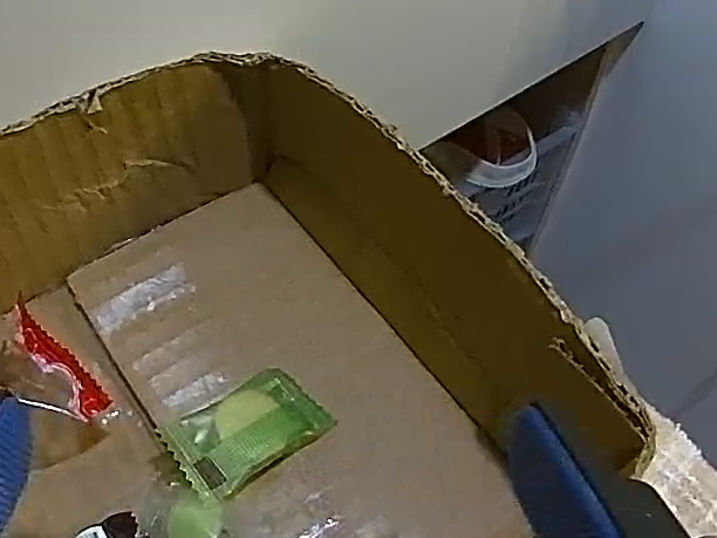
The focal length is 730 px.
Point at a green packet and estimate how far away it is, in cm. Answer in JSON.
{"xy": [263, 421], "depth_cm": 18.7}
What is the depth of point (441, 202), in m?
0.18
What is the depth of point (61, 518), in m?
0.18
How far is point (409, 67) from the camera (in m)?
0.39
